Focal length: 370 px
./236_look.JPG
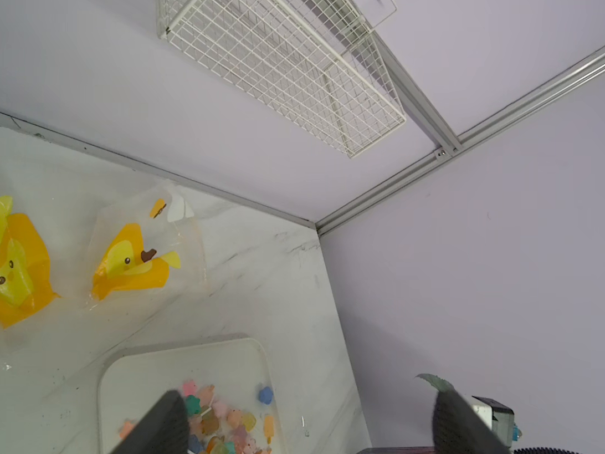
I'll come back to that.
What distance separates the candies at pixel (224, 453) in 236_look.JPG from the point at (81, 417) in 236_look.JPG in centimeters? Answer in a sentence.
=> The Euclidean distance from the candies at pixel (224, 453) in 236_look.JPG to the point at (81, 417) in 236_look.JPG measures 17.6cm.
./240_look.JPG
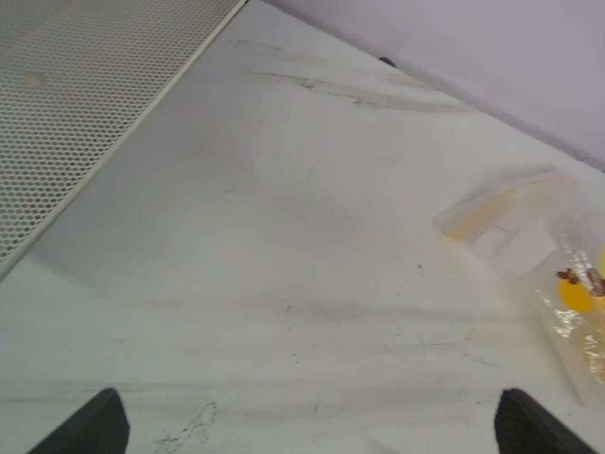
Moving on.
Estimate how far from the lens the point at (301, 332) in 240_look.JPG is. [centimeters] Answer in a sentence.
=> The depth of the point at (301, 332) in 240_look.JPG is 31.1cm.
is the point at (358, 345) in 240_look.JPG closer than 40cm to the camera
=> Yep.
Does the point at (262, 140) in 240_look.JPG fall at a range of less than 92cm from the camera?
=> Yep.
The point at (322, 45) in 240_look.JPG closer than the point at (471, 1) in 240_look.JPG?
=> Nope.
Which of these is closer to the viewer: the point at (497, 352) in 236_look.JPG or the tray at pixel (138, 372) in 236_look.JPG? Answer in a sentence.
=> Between the point at (497, 352) in 236_look.JPG and the tray at pixel (138, 372) in 236_look.JPG, the one closer to the camera is the tray at pixel (138, 372) in 236_look.JPG.
